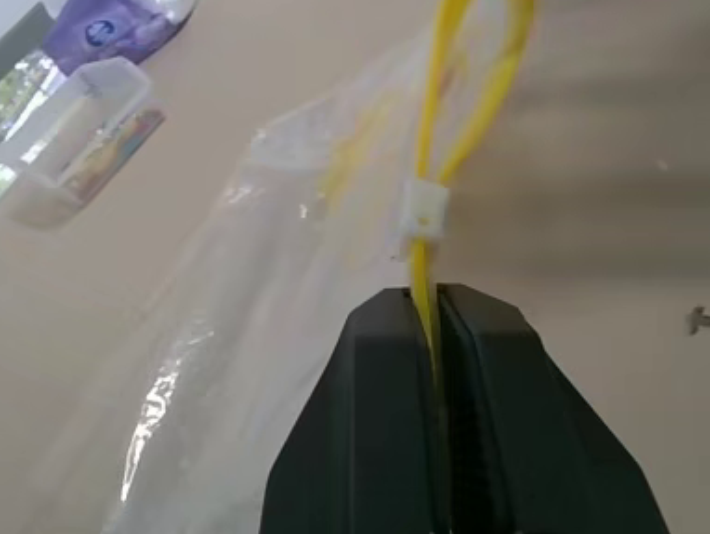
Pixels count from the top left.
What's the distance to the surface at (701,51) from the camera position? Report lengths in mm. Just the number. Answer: 193
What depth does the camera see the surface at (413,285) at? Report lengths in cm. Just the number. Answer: 9.9
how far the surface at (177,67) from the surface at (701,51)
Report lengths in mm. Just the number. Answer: 369
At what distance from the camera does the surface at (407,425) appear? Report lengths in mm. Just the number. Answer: 68
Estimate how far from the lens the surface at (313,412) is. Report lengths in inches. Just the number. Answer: 2.9
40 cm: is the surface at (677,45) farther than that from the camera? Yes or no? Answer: no
